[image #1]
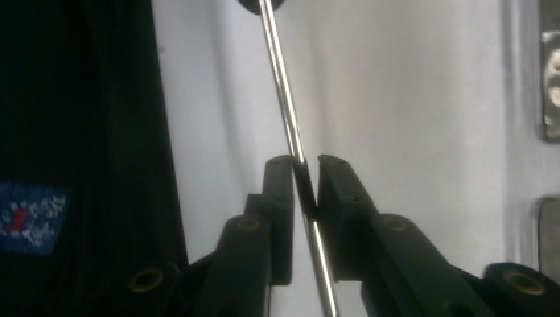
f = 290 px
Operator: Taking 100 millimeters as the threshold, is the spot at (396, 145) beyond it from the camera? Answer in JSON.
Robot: {"answer": true}
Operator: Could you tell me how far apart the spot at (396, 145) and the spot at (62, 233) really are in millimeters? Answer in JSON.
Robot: {"answer_mm": 235}
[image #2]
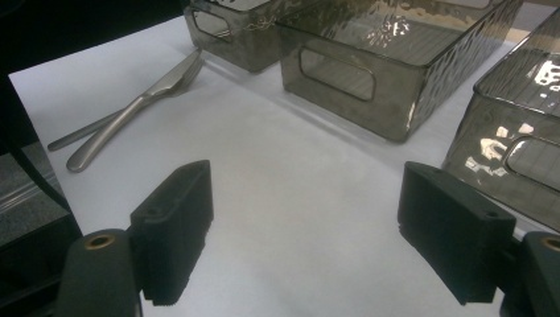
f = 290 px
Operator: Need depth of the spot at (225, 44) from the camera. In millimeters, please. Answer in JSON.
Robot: {"answer_mm": 367}
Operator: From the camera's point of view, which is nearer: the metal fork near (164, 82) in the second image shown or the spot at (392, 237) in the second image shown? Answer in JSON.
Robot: {"answer": "spot at (392, 237) in the second image shown"}
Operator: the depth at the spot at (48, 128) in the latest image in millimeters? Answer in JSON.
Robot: {"answer_mm": 319}
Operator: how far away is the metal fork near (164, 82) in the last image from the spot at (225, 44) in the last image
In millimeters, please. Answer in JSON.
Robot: {"answer_mm": 91}
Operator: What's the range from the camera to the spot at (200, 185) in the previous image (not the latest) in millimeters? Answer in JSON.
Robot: {"answer_mm": 164}
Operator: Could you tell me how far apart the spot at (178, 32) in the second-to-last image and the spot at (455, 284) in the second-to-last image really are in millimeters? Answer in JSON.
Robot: {"answer_mm": 164}
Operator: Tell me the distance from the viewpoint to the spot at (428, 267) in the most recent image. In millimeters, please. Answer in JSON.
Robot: {"answer_mm": 179}
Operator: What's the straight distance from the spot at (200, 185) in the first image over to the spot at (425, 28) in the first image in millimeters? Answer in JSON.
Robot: {"answer_mm": 167}
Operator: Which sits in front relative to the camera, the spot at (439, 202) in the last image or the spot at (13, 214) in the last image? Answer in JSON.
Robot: {"answer": "spot at (439, 202) in the last image"}
